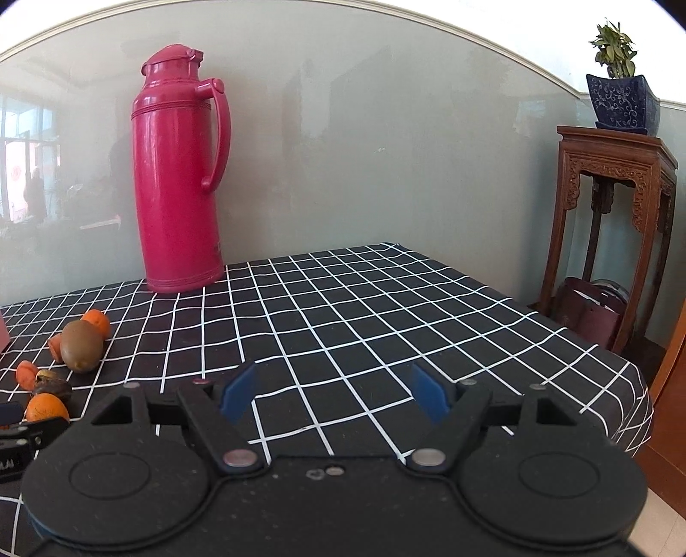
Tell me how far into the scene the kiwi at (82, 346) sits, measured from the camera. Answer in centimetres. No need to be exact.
23 centimeters
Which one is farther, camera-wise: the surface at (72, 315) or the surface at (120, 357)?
the surface at (72, 315)
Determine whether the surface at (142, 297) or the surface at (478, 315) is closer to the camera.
the surface at (478, 315)
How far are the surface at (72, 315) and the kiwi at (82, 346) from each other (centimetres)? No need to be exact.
19 centimeters
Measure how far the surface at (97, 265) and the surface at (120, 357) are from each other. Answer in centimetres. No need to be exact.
32 centimeters
